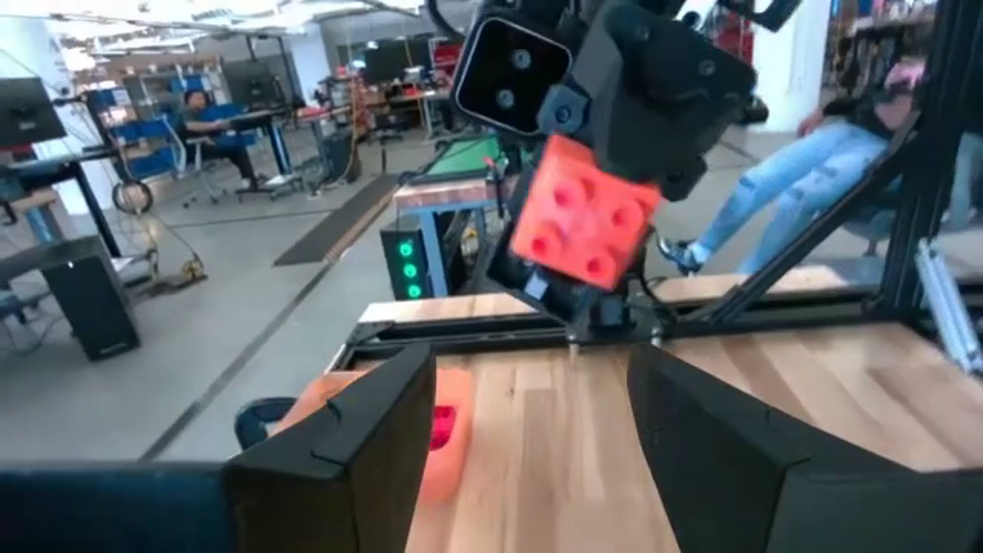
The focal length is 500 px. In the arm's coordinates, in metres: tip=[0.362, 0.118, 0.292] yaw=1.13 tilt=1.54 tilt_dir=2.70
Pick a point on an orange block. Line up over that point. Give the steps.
Orange block: pixel (581, 228)
Where the gripper would land: below the image
Offset right in the image ≈ 0.018 m
Offset up in the image ≈ 0.045 m
Image right, in the arm's axes = (cos(yaw), sin(yaw)) = (cos(1.13), sin(1.13)) = (0.427, 0.904)
Image up, in the arm's axes = (-sin(yaw), cos(yaw)) = (-0.904, 0.427)
Move = offset right × image right + offset up × image up = 0.018 × (0.427, 0.904) + 0.045 × (-0.904, 0.427) = (-0.033, 0.035) m
New position = tip + move = (0.362, 0.118) + (-0.033, 0.035) = (0.329, 0.153) m
Length of the move = √((-0.033)² + 0.035²) = 0.048 m
Lined up to begin with (within 0.02 m)? 0.048 ≥ 0.02, so no
